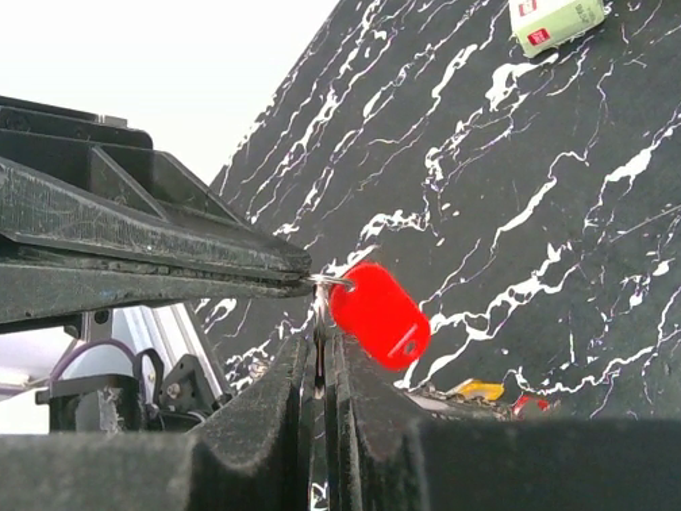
The nearer to the camera, of the spot at (643,189) and the spot at (164,77), is the spot at (643,189).
Seen from the camera, the spot at (188,25) lies at a depth of 0.56m.
Between the spot at (164,77) and the spot at (528,248), the distance is 0.43m.
Given the spot at (376,412) and the spot at (630,379), the farther one from the lens is the spot at (630,379).
The vector from the spot at (188,25) to the spot at (376,412) has a length of 0.56m.
In this image, the depth of the spot at (528,248) is roughly 0.35m.
The spot at (514,106) has a depth from the camera of 0.40m.
Taking depth into account, the spot at (643,189) and the spot at (514,106) are 0.12m apart.
